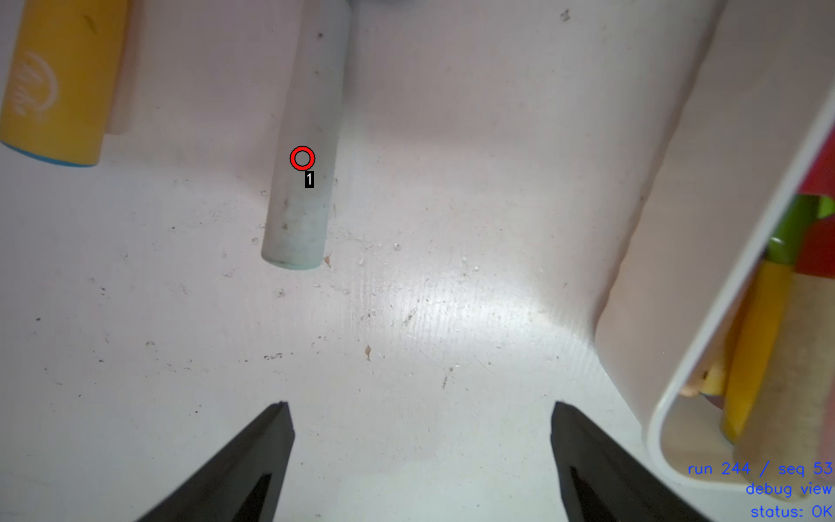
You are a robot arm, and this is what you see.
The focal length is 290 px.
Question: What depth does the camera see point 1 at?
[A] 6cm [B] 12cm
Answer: B

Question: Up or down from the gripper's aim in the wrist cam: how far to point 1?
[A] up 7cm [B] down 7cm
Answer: A

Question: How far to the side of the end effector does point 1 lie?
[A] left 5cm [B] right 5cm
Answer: A

